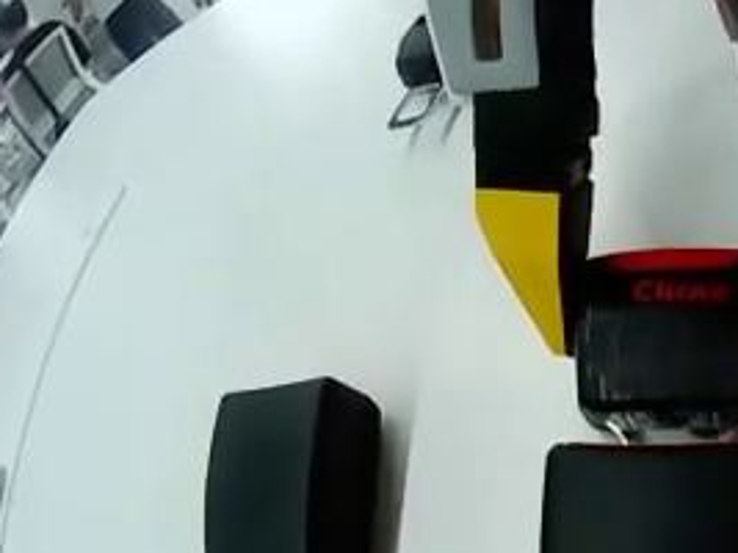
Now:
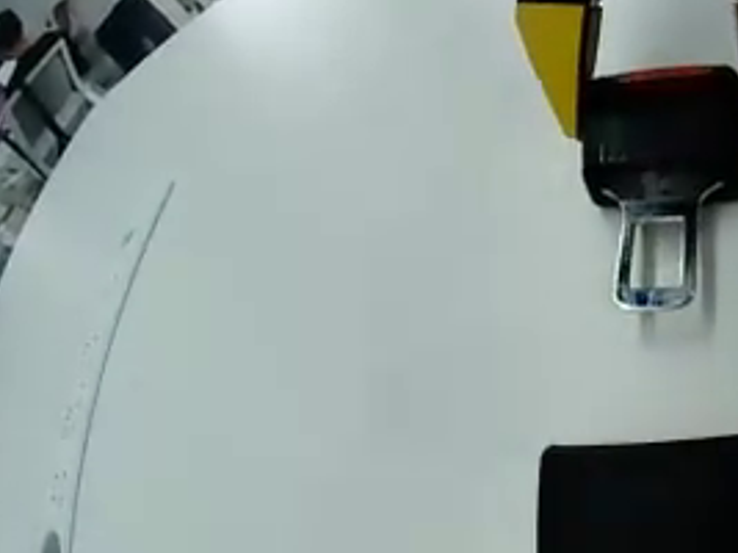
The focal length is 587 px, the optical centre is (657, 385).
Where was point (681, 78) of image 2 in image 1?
moved
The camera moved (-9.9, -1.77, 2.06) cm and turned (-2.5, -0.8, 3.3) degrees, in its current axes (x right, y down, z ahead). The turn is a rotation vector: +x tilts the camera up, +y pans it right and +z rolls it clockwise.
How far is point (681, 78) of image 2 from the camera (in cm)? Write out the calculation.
Same point in image 1: it moved, so can't triangulate
Estimated depth ≈ 15.7 cm
